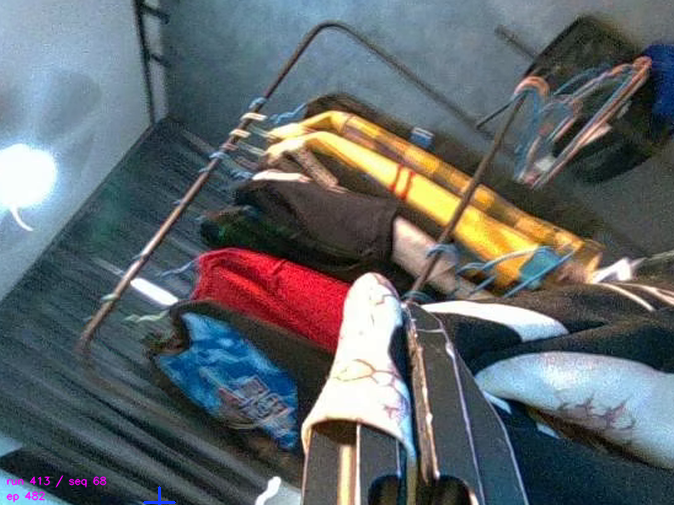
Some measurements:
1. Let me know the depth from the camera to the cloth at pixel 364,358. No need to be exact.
83 mm or so.
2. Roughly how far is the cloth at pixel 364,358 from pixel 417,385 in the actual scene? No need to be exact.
approx 10 mm
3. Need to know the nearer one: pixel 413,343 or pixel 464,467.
Looks like pixel 464,467.
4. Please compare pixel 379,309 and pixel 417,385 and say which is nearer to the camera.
I'd say pixel 417,385.
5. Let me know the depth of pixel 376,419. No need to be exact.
It's about 70 mm away.
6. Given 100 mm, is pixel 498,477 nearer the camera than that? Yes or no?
yes
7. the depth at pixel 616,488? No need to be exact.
Pixel 616,488 sits about 97 mm away.
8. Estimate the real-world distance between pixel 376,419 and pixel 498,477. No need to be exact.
Around 18 mm, point to point.
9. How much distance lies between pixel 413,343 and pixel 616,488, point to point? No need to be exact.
Looks like 54 mm.
